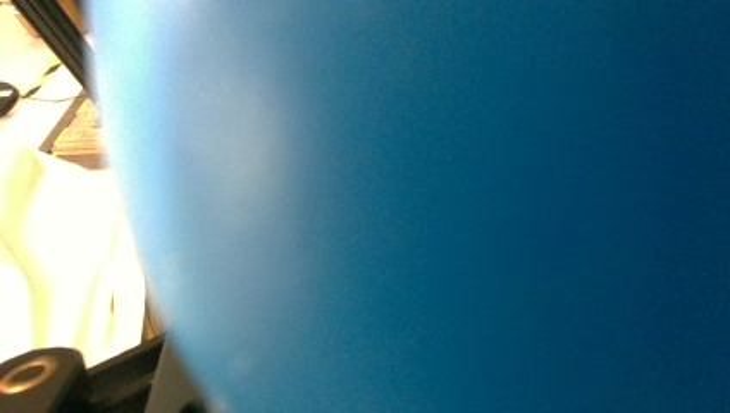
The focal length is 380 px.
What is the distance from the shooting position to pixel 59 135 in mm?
1615

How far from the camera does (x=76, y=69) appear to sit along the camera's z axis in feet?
4.879

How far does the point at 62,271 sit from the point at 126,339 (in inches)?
3.14

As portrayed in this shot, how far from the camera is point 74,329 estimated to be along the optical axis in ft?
0.982

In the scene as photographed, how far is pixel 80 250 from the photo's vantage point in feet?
1.099

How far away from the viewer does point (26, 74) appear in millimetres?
1947

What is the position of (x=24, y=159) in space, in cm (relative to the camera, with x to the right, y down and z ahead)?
(-30.4, -4.2, 33.3)

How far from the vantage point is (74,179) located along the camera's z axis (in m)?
0.376

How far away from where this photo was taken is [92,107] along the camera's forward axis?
171.2cm

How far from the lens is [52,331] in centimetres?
28.9

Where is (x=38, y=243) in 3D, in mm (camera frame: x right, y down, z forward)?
(-282, 33, 322)

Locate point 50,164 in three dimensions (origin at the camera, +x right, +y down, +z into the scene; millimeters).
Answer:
(-310, -41, 368)

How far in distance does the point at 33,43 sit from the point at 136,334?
271.5 cm

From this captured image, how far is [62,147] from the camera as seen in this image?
61.63 inches
